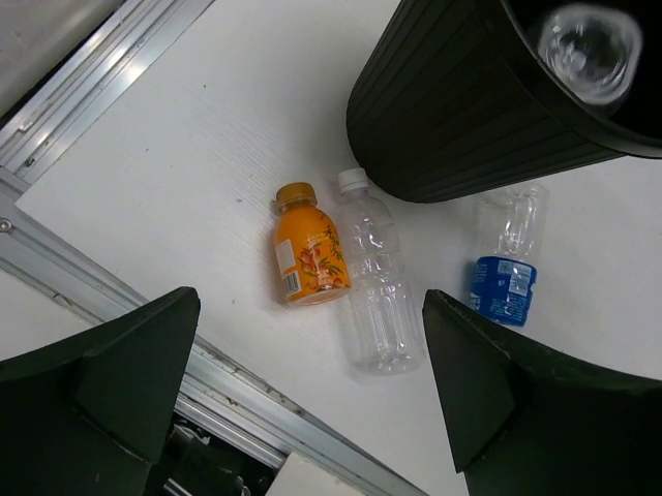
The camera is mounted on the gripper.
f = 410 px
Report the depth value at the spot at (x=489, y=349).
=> Estimated at 9.0 cm.
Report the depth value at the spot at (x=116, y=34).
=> Estimated at 41.4 cm.
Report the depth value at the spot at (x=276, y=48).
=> Estimated at 44.7 cm.
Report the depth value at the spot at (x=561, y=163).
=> Estimated at 27.3 cm.
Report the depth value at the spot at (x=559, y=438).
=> Estimated at 6.4 cm.
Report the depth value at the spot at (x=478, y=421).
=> Estimated at 9.7 cm.
